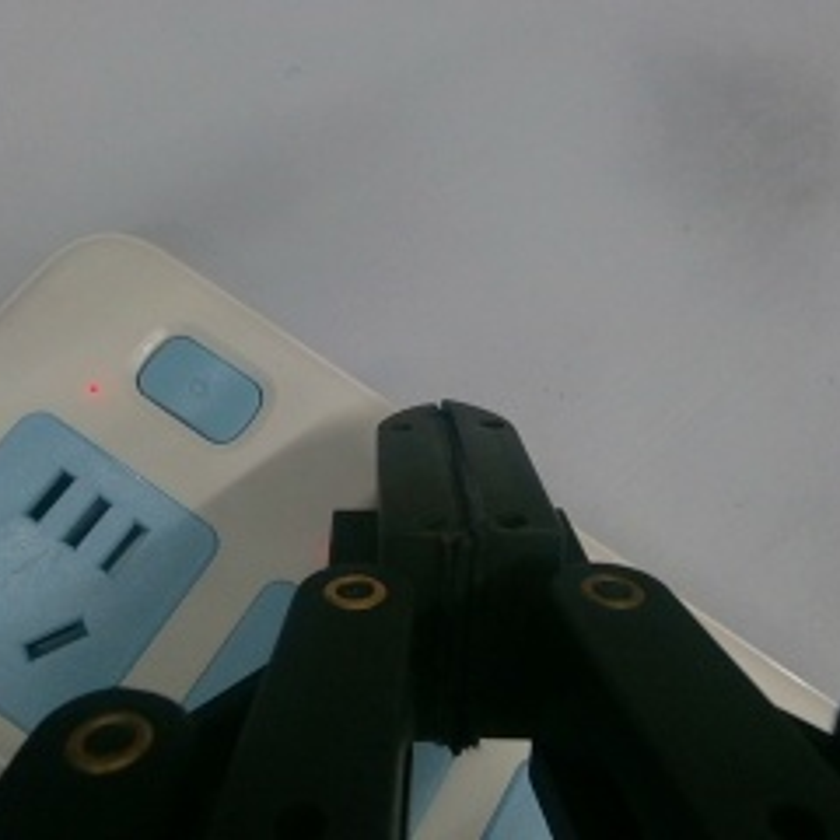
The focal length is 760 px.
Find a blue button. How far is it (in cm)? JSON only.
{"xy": [194, 383], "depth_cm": 11.3}
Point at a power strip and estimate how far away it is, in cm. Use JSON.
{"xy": [54, 547], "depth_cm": 10.2}
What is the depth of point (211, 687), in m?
0.100
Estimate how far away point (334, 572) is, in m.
0.075
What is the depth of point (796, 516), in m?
0.151
